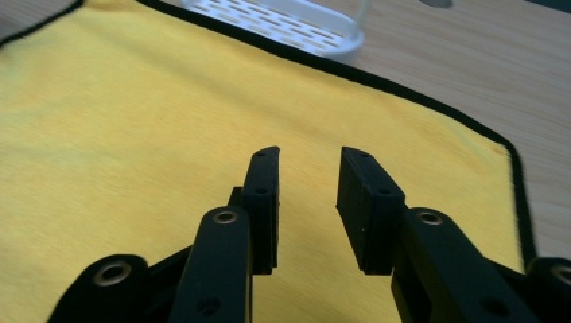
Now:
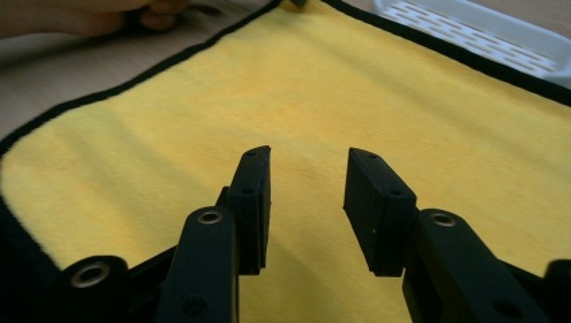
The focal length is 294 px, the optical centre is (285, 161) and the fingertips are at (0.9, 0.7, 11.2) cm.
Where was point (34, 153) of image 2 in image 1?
out of view
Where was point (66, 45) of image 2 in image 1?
out of view
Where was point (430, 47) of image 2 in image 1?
[233, 36]
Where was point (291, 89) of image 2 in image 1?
[82, 95]
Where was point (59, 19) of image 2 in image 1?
out of view
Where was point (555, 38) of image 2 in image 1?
[341, 18]
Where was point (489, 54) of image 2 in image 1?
[288, 36]
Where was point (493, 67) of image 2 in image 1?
[282, 50]
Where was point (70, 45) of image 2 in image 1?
out of view
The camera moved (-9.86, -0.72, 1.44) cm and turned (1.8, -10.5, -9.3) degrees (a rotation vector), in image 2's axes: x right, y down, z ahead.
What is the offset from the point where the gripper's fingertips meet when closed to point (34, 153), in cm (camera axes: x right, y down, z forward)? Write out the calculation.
In image 1: out of view, so can't triangulate
Estimated depth ≈ 16.2 cm
Right of the camera ≈ -14.0 cm
Down from the camera ≈ -0.4 cm
Offset = (right, down, depth) − fingertips = (-14.0, -0.4, 16.2) − (0.9, 0.7, 11.2) = (-14.9, -1.1, 5.0) cm
Between the fingers? no
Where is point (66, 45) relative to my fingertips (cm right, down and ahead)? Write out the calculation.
In image 1: out of view, so can't triangulate
Estimated depth ≈ 22.3 cm
Right of the camera ≈ -16.8 cm
Down from the camera ≈ -8.9 cm
Offset = (right, down, depth) − fingertips = (-16.8, -8.9, 22.3) − (0.9, 0.7, 11.2) = (-17.7, -9.6, 11.1) cm
Between the fingers? no
